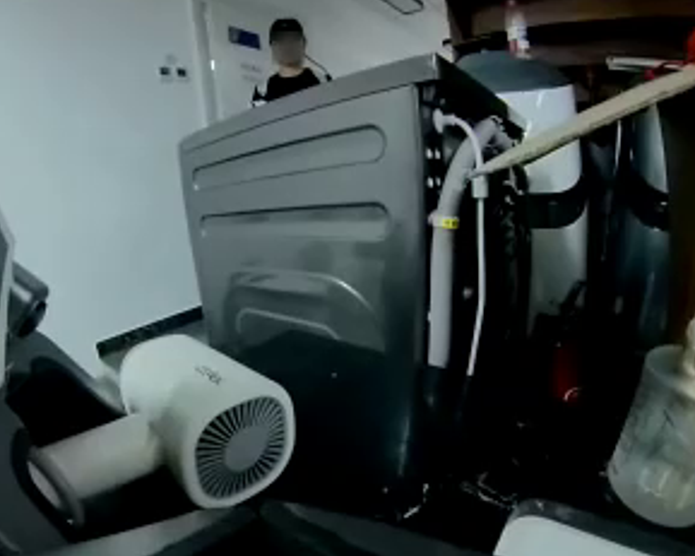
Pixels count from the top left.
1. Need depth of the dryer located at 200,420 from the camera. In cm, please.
14 cm
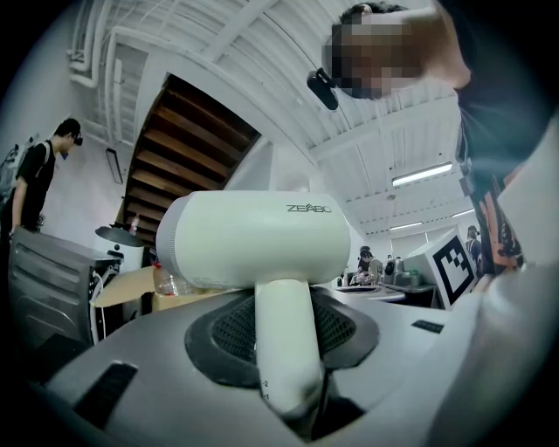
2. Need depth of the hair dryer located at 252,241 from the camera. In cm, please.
7 cm
